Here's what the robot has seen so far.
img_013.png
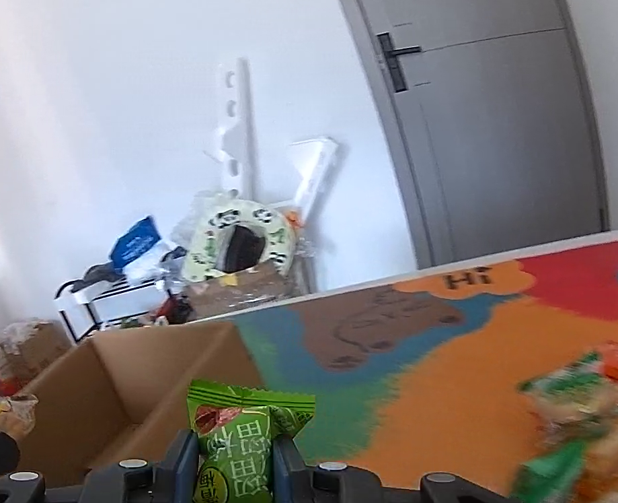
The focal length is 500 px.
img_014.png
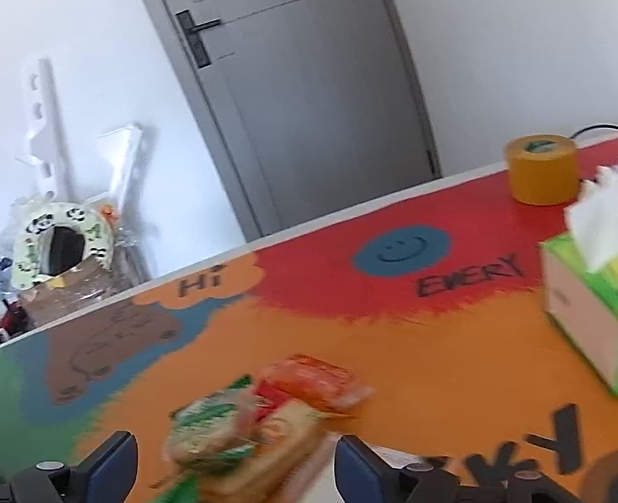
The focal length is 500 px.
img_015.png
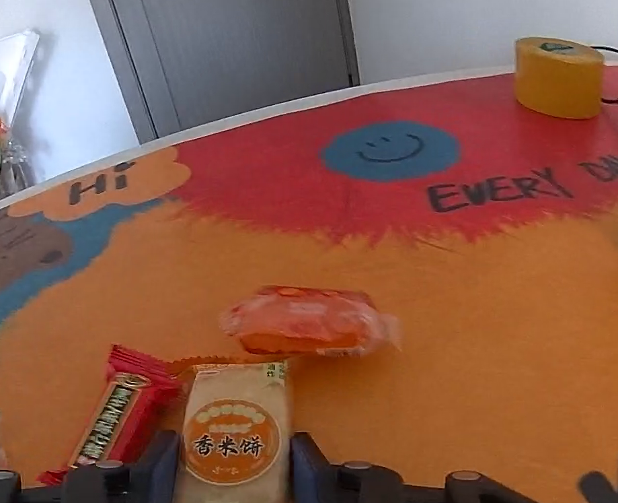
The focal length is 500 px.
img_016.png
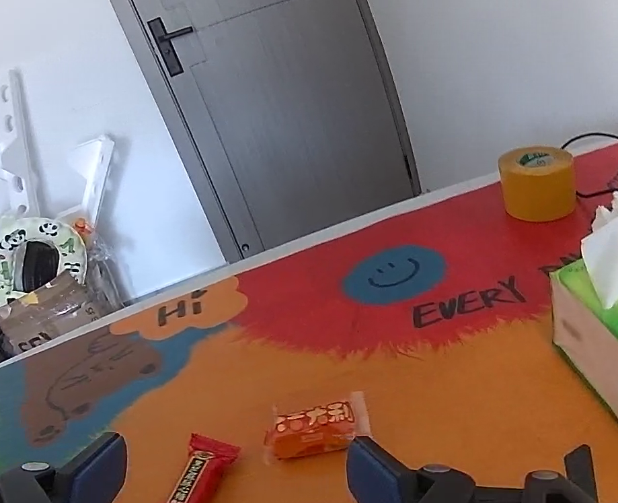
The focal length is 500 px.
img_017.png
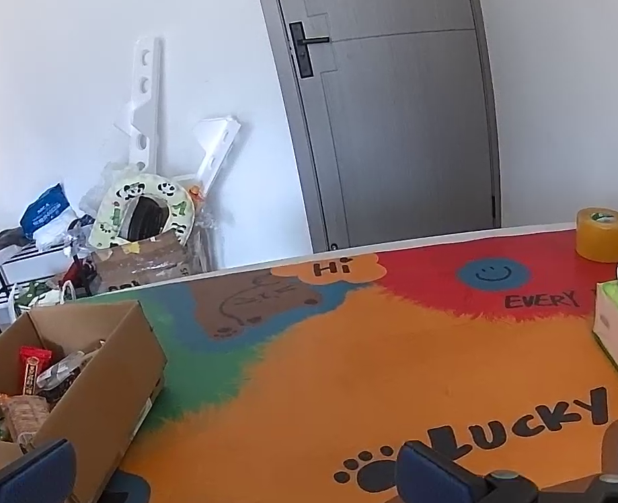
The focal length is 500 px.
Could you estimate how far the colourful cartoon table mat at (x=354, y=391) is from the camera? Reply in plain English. In this image, the depth of the colourful cartoon table mat at (x=354, y=391) is roughly 0.45 m.
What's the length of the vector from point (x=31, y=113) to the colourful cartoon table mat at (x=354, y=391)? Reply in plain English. The segment joining point (x=31, y=113) and the colourful cartoon table mat at (x=354, y=391) has a length of 2.09 m.
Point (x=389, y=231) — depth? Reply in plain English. In this image, the depth of point (x=389, y=231) is roughly 2.18 m.
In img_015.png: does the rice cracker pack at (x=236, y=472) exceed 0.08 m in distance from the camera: Yes.
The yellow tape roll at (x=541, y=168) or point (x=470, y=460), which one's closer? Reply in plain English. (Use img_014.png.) Of the yellow tape roll at (x=541, y=168) and point (x=470, y=460), the one nearer the lens is point (x=470, y=460).
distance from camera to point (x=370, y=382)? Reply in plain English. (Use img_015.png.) The photo places point (x=370, y=382) at a depth of 0.18 m.
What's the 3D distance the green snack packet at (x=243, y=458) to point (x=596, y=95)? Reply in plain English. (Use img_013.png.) The green snack packet at (x=243, y=458) and point (x=596, y=95) are 1.99 m apart.
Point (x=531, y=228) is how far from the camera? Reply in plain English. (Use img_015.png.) Looking through the camera, point (x=531, y=228) is about 0.25 m away.
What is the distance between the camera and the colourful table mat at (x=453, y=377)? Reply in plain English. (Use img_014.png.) The distance between the lens and the colourful table mat at (x=453, y=377) is 0.30 m.
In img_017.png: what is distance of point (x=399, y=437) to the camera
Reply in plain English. Point (x=399, y=437) is at a depth of 0.38 m.
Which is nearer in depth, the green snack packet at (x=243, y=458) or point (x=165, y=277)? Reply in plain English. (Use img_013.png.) Measured from the camera, the closer of the green snack packet at (x=243, y=458) and point (x=165, y=277) is the green snack packet at (x=243, y=458).
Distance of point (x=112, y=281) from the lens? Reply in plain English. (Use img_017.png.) The distance between the lens and point (x=112, y=281) is 1.90 m.
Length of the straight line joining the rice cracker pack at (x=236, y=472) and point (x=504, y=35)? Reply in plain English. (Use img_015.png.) Going straight from the rice cracker pack at (x=236, y=472) to point (x=504, y=35) covers 1.09 m.
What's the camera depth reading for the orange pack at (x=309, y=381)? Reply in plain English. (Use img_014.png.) The orange pack at (x=309, y=381) is at a depth of 0.31 m.
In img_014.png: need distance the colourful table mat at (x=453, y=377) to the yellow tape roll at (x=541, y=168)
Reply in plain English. The distance separating the colourful table mat at (x=453, y=377) and the yellow tape roll at (x=541, y=168) is roughly 0.25 m.
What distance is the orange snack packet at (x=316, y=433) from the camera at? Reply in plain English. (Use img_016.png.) The camera is separated from the orange snack packet at (x=316, y=433) by 0.28 m.
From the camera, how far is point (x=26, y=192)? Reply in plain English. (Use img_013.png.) The photo places point (x=26, y=192) at a depth of 2.19 m.
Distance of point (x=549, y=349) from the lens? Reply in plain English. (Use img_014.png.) The photo places point (x=549, y=349) at a depth of 0.30 m.
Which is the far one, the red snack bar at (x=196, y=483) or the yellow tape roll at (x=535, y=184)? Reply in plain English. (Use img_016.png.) Seen from the camera, of the red snack bar at (x=196, y=483) and the yellow tape roll at (x=535, y=184) the further one is the yellow tape roll.
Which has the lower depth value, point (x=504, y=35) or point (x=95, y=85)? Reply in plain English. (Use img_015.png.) Of the two, point (x=504, y=35) and point (x=95, y=85), the one nearest the camera is point (x=504, y=35).
